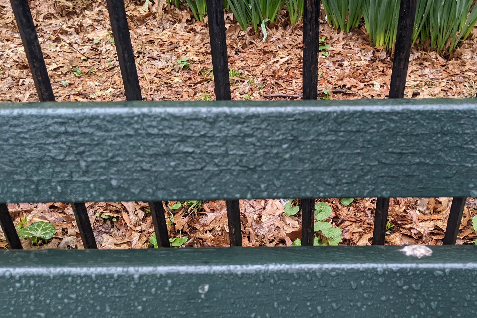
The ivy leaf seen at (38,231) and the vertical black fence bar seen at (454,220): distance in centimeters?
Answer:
61.7 cm
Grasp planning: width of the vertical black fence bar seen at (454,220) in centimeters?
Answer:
1.6 cm
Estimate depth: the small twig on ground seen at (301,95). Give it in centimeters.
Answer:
100.5 cm
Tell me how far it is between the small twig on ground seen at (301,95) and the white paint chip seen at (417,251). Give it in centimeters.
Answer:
59.6 cm
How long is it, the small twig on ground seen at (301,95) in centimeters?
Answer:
19.0 cm
